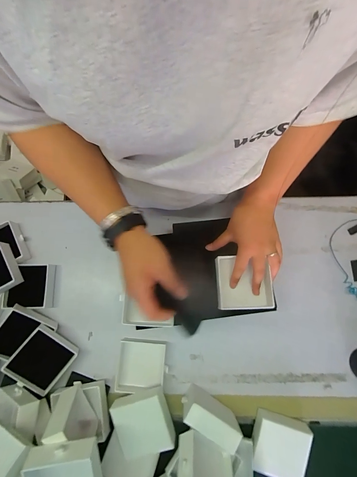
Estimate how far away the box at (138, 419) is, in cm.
41.1
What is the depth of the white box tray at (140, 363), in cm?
45.5
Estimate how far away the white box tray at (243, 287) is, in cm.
41.9
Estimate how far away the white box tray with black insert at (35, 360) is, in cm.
43.8
